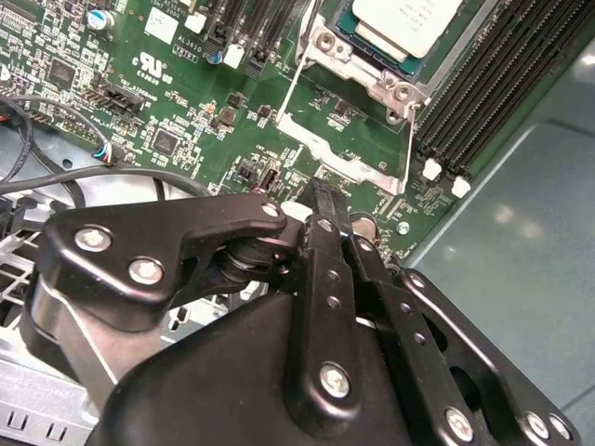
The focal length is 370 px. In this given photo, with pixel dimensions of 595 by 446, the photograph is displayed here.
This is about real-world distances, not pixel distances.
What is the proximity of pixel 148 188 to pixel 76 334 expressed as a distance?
17.7 centimetres

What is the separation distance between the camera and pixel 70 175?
19.5cm

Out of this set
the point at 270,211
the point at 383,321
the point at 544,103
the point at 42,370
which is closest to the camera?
the point at 383,321

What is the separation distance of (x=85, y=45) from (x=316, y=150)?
129mm

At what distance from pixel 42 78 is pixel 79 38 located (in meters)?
0.030

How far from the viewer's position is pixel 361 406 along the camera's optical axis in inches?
2.38

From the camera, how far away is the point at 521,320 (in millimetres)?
151

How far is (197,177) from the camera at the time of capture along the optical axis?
0.703 ft

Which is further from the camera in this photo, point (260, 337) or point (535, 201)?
point (535, 201)

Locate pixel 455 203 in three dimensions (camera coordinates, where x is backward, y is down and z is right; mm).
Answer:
(-223, -10, 97)

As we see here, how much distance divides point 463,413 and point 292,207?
0.090 meters

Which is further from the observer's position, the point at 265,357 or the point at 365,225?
the point at 365,225

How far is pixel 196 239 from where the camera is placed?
8.7 centimetres

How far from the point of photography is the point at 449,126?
0.199 m

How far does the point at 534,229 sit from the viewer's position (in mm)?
167

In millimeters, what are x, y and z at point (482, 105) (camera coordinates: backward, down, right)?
(-195, -62, 100)

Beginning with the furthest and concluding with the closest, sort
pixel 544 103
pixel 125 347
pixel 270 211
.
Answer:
pixel 544 103
pixel 270 211
pixel 125 347

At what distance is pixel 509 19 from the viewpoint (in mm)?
176

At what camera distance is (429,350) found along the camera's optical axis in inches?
3.23

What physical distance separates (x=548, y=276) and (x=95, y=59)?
0.233m

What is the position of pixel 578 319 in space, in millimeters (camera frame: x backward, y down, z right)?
(-131, 35, 102)

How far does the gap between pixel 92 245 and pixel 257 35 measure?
14.5 centimetres

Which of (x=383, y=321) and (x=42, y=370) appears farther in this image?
(x=42, y=370)
